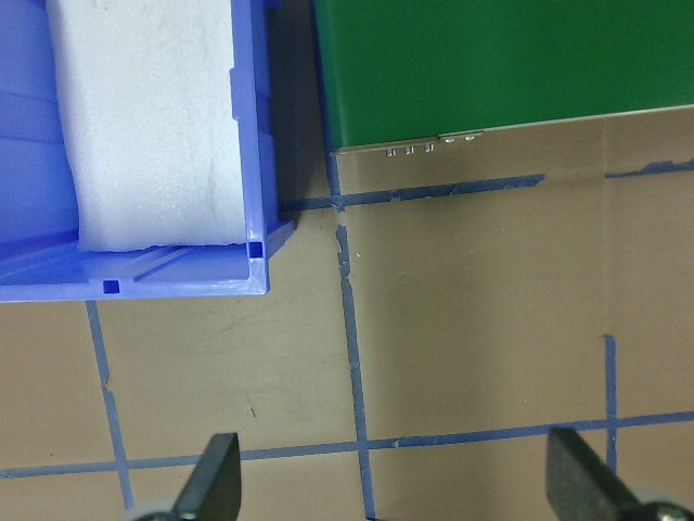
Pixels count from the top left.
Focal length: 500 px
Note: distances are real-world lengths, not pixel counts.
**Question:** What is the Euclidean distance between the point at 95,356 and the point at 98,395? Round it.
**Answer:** Looks like 4 centimeters.

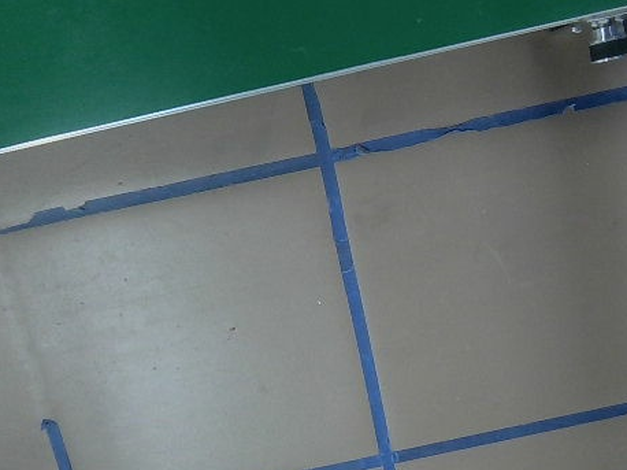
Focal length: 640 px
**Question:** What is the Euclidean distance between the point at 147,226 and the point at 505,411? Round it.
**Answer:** Looks like 31 centimeters.

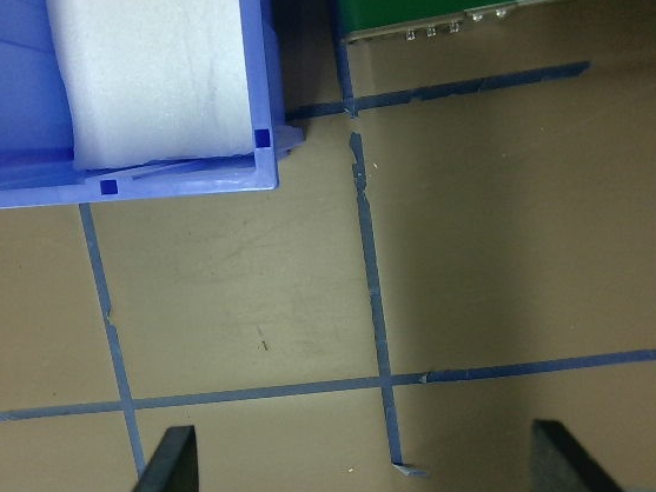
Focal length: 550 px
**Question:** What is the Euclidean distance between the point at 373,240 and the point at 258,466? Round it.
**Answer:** Looks like 24 centimeters.

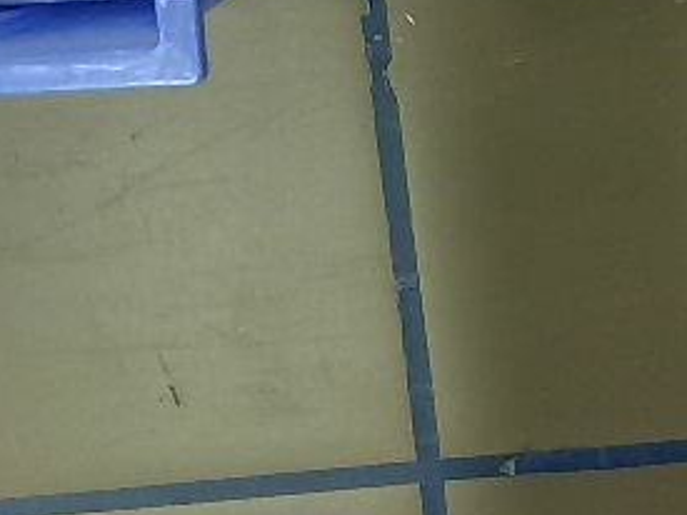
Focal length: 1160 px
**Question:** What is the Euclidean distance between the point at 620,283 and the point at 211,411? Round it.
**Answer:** Looks like 17 centimeters.

